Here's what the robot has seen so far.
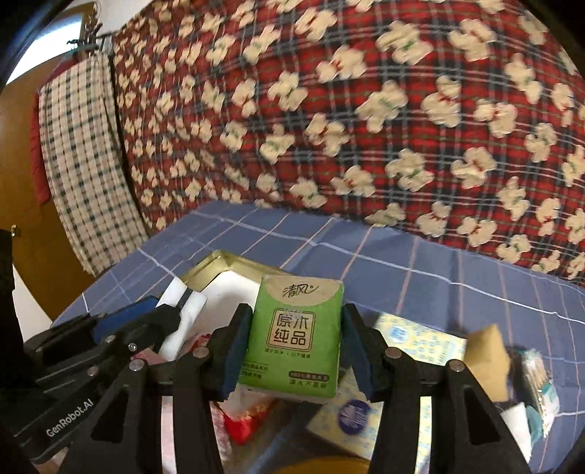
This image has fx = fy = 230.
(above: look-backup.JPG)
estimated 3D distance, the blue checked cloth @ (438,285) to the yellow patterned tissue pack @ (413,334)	15.2 cm
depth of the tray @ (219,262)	31.0 cm
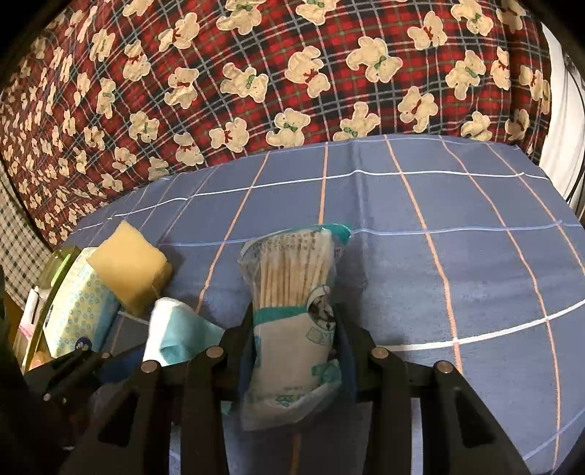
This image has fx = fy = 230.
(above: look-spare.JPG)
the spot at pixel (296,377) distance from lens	8.2 cm
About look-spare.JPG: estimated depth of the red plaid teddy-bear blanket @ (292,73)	23.6 cm
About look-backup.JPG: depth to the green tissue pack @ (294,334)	10.4 cm
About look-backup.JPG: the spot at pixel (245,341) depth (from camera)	10.1 cm
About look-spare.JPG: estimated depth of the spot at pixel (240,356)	7.6 cm
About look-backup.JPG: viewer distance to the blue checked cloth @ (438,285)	27.2 cm
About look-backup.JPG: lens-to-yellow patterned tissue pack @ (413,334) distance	16.4 cm
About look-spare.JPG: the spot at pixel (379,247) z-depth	15.6 cm
